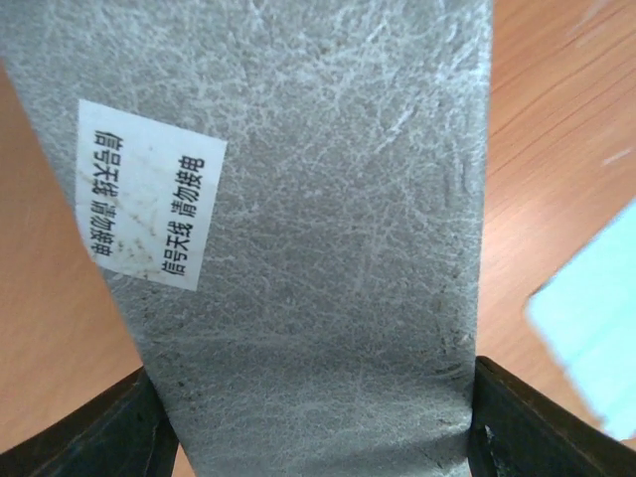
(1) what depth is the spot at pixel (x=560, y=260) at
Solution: 248 millimeters
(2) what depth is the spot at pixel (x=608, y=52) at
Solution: 241 millimeters
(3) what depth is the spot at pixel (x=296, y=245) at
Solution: 70 millimeters
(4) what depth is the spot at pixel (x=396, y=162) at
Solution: 65 millimeters
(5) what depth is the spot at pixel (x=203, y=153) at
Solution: 63 millimeters
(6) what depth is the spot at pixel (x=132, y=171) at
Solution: 64 millimeters
